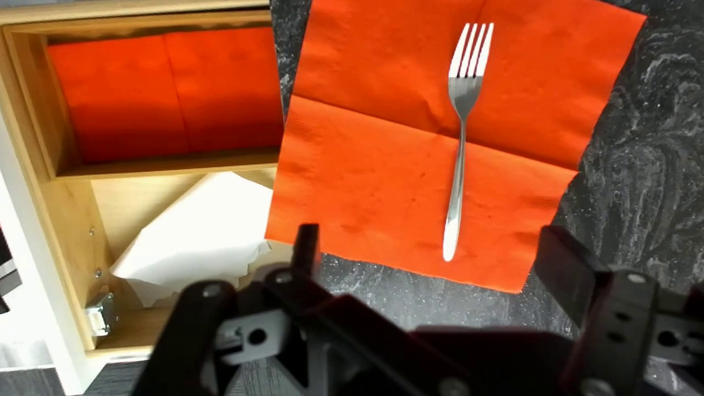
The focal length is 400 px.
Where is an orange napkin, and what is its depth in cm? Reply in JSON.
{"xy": [363, 183], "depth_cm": 33.7}
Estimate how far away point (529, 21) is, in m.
0.296
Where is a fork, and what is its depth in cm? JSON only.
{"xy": [468, 66], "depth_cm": 30.3}
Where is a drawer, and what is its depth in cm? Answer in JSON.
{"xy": [96, 201], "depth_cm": 49.8}
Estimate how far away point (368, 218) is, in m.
0.348
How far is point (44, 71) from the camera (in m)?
0.419
